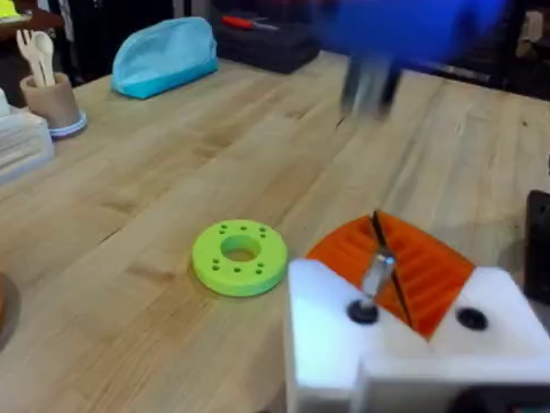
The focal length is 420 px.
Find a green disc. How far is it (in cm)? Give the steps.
Location: (240, 279)
Edge pixels: (193, 258), (285, 258)
Size in the image = 285 − 193 = 92 px
True size ≈ 8.4 cm
Depth = focal length × true size / size in the image = 420 × 8.4 / 92 = 38.3 cm
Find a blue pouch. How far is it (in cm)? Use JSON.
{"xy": [165, 56], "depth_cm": 70.1}
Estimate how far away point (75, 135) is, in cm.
56.9
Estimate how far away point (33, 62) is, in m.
0.543
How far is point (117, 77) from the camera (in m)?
0.656
